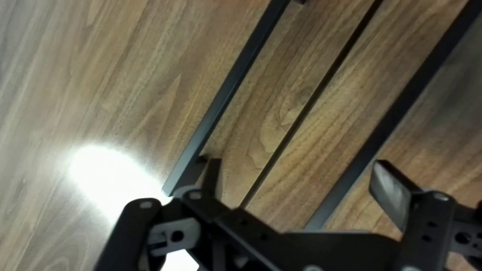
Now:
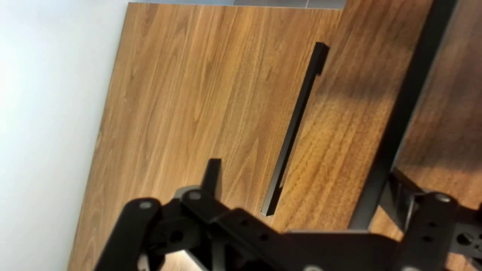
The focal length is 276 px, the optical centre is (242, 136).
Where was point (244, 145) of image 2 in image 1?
[158, 81]
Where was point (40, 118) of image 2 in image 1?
out of view
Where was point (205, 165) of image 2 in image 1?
[93, 97]
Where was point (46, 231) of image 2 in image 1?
out of view
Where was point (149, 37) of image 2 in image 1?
out of view
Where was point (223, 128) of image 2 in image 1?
[130, 48]
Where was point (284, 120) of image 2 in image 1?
[226, 57]
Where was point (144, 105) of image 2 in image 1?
out of view
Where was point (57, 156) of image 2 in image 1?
out of view
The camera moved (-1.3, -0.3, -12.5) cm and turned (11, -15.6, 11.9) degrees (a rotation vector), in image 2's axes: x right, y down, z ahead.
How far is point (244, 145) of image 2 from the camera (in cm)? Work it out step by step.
Match in image 1: (158, 81)
Lens distortion: small
Corrected for the turn = (158, 81) rotated by (-11, 15.6, -11.9) degrees = (232, 146)
Disparity in x = 232 - 244 = -12 px
Pixels from centre = 232 - 242 = -10 px
Depth = (focal length × move right - pixels from centre × move ahead) / disparity = (276 × (-1.3) - (-10) × (-12.5)) / (-12) = (-358.8 - 125) / (-12) = -483.8 / (-12) = 40.3 cm
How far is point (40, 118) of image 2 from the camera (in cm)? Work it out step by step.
Match in image 1: out of view, so can't triangulate
Estimated depth ≈ 60.2 cm
